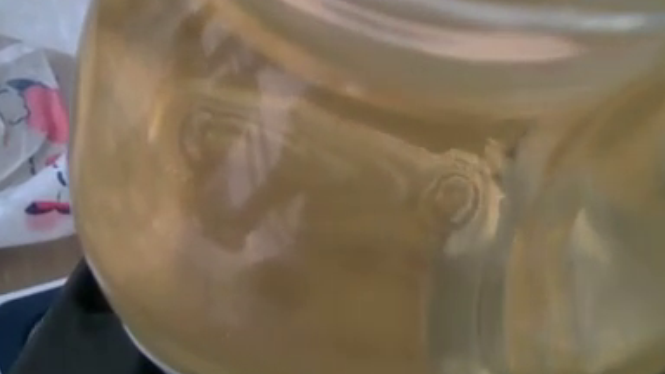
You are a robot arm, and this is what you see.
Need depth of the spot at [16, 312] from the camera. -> 19.3 centimetres.
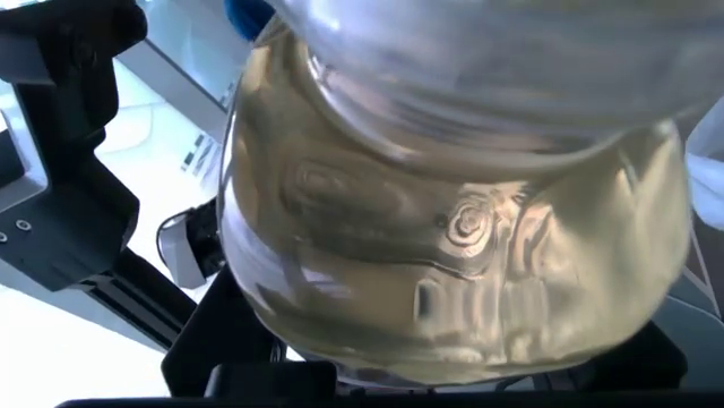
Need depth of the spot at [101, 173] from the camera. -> 25.4 centimetres.
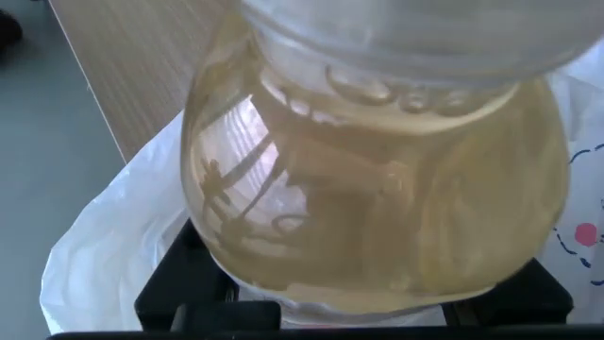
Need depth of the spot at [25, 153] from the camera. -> 111.5 centimetres.
